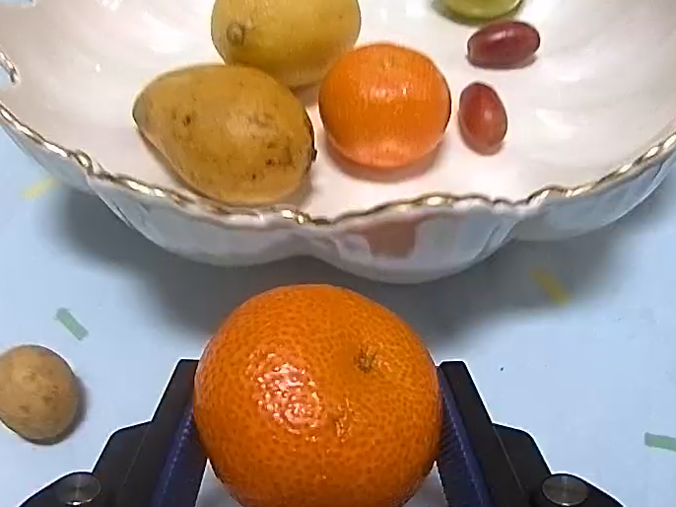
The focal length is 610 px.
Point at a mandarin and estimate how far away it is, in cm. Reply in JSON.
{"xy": [318, 407], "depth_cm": 9.0}
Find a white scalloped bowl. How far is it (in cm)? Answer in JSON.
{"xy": [625, 74], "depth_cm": 21.9}
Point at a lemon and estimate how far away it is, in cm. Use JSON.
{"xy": [286, 16], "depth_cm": 20.6}
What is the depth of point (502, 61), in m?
0.246
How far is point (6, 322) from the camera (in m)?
0.179
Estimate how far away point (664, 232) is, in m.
0.193
